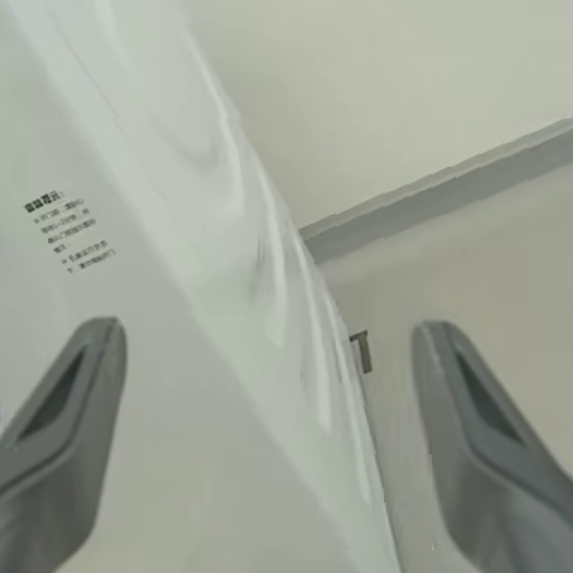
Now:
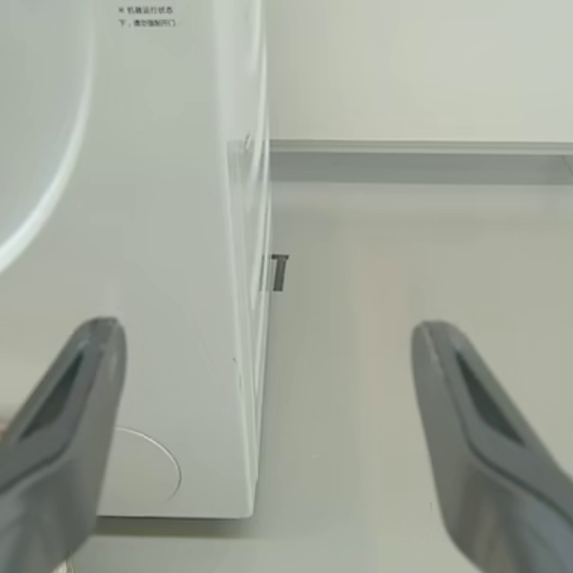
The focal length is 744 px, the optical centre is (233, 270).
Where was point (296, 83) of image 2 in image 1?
[312, 164]
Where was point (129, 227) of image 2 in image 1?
[161, 425]
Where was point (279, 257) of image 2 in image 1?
[359, 336]
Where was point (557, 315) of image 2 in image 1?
out of view
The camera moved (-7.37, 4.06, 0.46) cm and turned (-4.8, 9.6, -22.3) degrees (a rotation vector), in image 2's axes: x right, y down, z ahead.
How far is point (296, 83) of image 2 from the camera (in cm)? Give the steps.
Match in image 1: (312, 164)
Lens distortion: small
Corrected for the turn = (312, 164) rotated by (4.8, -9.6, 22.3) degrees = (237, 116)
Parallax in x = 237 − 296 = -59 px
Pixels from centre = 237 − 233 = 4 px
Depth = (focal length × move right − pixels from centre × move ahead) ÷ parallax = (744 × (-7.37) − 4 × 0.46) ÷ (-59) = (-5483.28 − 1.84) ÷ (-59) = -5485.12 ÷ (-59) = 93.0 cm
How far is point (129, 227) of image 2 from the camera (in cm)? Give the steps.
Match in image 1: (161, 425)
Lens distortion: small
Corrected for the turn = (161, 425) rotated by (4.8, -9.6, 22.3) degrees = (-7, 303)
Parallax in x = -7 − 129 = -136 px
Pixels from centre = -7 − 233 = -240 px
Depth = (focal length × move right − pixels from centre × move ahead) ÷ parallax = (744 × (-7.37) − (-240) × 0.46) ÷ (-136) = (-5483.28 − (-110.4)) ÷ (-136) = -5372.88 ÷ (-136) = 39.5 cm
